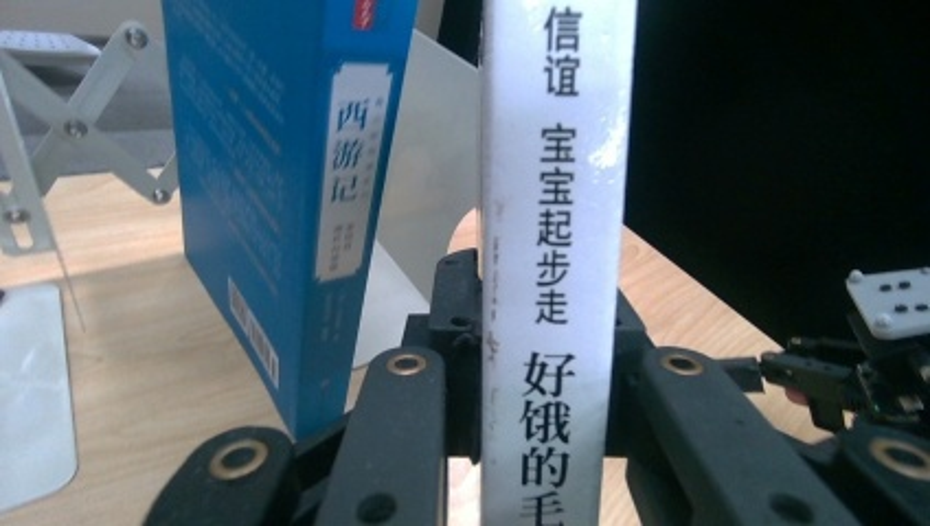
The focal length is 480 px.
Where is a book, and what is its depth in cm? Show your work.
Pixel: (556, 62)
Opposite edges: (483, 261), (616, 263)
Span in the image = √((616 - 483)² + (263 - 261)²) = 133 px
Real span ≈ 1.8 cm
Depth = focal length · real span / span in the image = 480 · 1.8 / 133 = 6.5 cm
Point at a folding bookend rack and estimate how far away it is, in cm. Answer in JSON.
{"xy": [75, 136], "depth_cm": 25.3}
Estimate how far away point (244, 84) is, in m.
0.175
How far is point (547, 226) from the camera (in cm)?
6.4
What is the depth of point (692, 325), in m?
0.437
